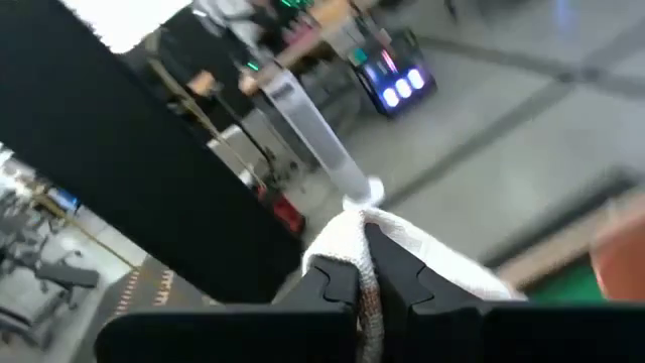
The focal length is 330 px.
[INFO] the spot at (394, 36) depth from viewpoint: 106.3 inches.
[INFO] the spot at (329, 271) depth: 2.8 inches.
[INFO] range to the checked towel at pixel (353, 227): 3.8 inches.
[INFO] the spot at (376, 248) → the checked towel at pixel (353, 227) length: 0.5 inches.
